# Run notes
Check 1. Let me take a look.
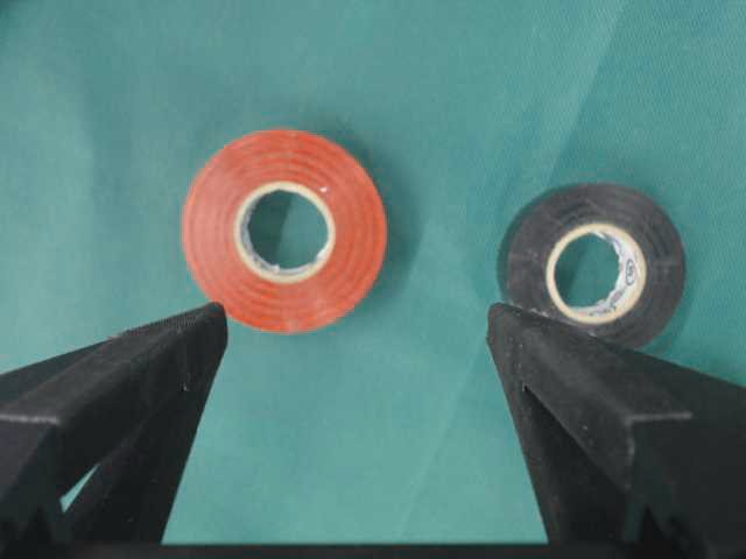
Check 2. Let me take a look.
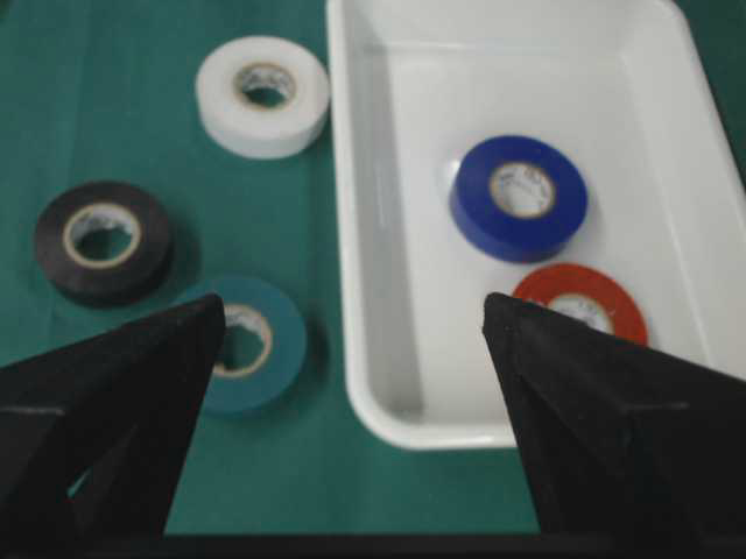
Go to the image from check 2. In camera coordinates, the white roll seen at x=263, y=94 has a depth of 17.8 inches.
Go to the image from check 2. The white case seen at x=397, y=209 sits 16.8 inches from the camera.
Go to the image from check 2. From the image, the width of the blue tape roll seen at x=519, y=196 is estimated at 2.8 inches.
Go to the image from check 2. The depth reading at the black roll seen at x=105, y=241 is 15.6 inches.
